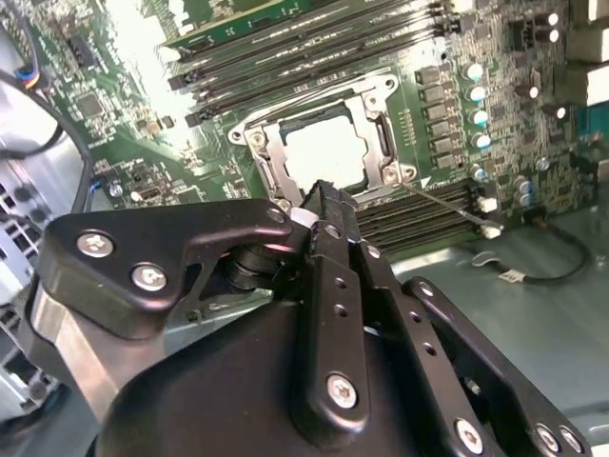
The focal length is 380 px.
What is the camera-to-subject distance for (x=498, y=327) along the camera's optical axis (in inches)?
7.86

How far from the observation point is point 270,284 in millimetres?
112

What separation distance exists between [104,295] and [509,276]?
0.743 ft

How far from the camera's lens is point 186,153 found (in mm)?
232

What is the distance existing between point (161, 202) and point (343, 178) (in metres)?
0.120

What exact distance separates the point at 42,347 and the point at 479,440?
0.085 metres

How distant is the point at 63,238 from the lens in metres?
0.066

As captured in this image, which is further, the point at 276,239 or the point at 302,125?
the point at 302,125

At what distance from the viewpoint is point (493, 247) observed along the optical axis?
25.2 cm

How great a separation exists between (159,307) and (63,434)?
0.238m

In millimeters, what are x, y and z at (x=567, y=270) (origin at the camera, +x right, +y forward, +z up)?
(150, 212, -25)

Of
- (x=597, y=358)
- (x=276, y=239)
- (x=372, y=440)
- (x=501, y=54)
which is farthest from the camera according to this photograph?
(x=501, y=54)

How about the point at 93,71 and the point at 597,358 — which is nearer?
the point at 597,358

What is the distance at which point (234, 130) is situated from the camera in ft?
0.738

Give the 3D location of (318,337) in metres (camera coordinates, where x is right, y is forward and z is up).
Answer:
(0.003, 0.071, -0.021)

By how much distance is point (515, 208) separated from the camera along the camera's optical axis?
0.822ft

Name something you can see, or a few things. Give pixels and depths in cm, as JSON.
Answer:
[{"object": "cpu cover", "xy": [271, 171], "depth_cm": 23.2}, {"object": "thin metal rod", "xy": [447, 204], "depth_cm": 24.7}]

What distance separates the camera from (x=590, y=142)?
0.737ft
